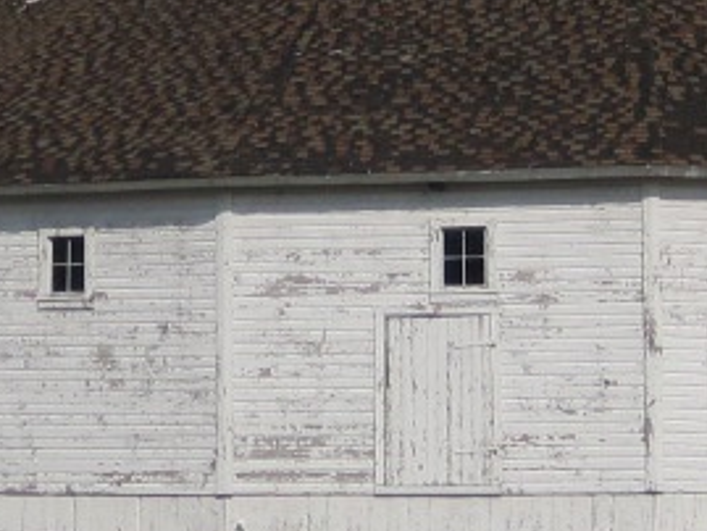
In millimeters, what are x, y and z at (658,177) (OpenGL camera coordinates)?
(2957, 855, -29137)

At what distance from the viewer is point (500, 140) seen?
29.7 m

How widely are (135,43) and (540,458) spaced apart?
7.29 meters

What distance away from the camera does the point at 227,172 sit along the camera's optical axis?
30011 millimetres

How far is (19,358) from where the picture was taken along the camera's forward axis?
31184 mm

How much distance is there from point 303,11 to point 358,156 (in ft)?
11.5

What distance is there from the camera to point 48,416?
102 feet

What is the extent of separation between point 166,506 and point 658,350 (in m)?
5.28

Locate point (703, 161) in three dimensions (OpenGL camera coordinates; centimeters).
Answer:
(338, 100, -2904)

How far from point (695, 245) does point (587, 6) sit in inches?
145

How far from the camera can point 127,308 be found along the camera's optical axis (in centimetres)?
3076

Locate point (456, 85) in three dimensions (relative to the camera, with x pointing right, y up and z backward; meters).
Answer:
(1.05, 1.85, -30.82)

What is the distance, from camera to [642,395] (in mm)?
29132

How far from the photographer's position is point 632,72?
99.8ft

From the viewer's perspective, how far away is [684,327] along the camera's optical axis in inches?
1151

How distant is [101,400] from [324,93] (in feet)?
12.9

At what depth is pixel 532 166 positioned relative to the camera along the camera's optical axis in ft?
96.0

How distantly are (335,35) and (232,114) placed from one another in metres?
1.80
